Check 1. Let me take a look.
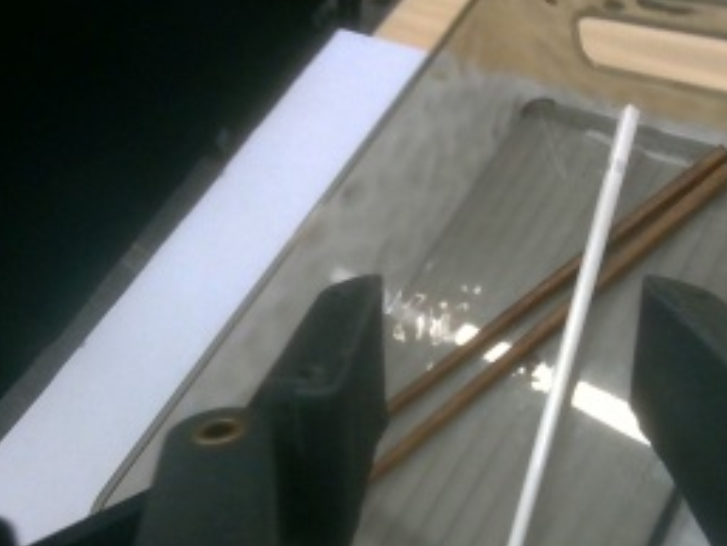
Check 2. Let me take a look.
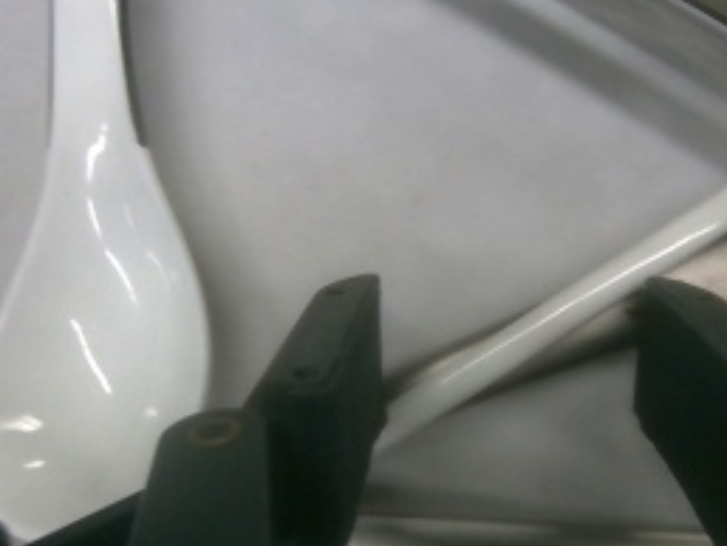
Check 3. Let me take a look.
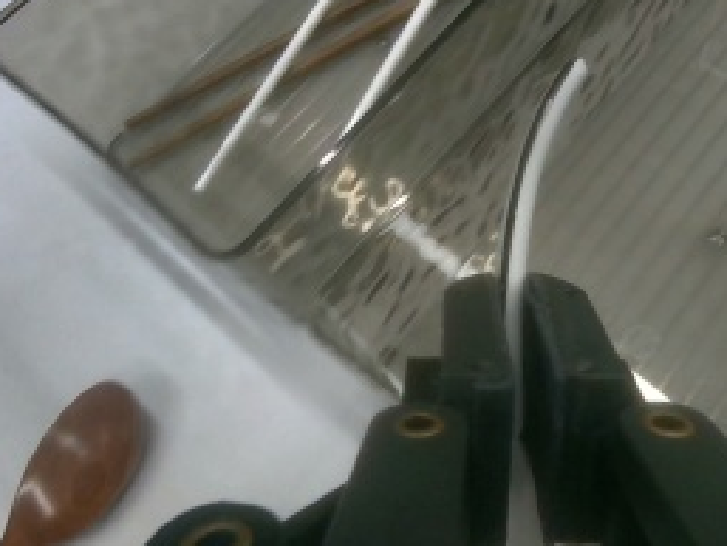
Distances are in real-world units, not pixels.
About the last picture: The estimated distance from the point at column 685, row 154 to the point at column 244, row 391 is twenty-one centimetres.
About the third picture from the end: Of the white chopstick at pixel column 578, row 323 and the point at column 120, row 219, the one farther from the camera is the point at column 120, row 219.
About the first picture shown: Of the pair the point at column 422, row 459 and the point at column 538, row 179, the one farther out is the point at column 538, row 179.
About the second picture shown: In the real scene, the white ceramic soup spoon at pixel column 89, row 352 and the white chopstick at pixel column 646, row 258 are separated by ten centimetres, point to point.
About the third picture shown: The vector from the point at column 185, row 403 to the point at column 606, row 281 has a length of eighteen centimetres.
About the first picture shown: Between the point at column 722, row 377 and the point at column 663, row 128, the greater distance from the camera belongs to the point at column 663, row 128.
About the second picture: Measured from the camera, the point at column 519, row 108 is twelve centimetres away.
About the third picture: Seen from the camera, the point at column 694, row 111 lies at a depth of twenty-five centimetres.
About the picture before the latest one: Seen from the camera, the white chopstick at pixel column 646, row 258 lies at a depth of ten centimetres.
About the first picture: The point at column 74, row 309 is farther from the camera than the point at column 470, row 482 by one hundred seven centimetres.
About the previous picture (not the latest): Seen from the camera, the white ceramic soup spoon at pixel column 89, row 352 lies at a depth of twelve centimetres.
